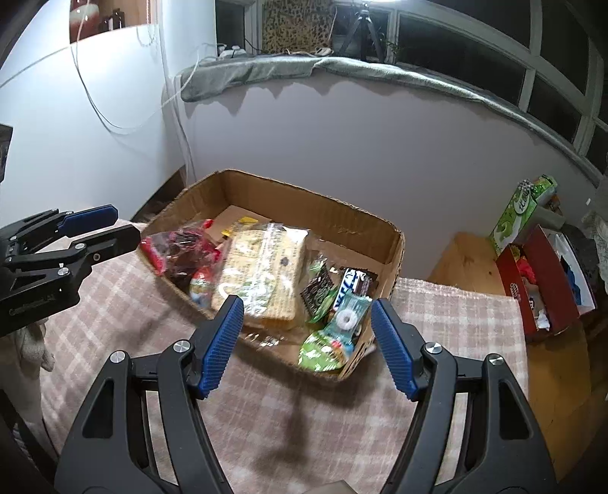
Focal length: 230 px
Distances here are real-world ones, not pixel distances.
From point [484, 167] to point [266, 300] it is 0.666 meters.
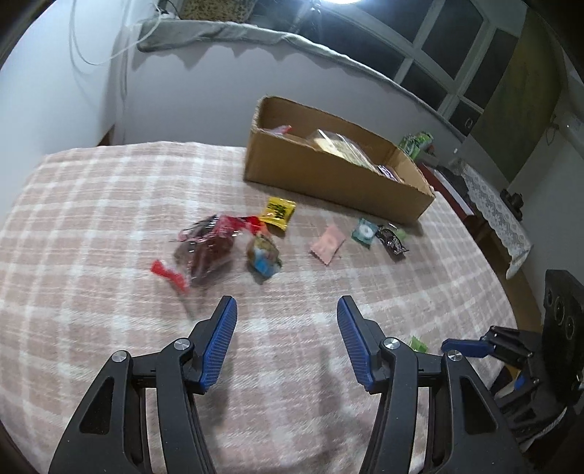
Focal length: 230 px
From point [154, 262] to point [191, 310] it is 0.048 meters.
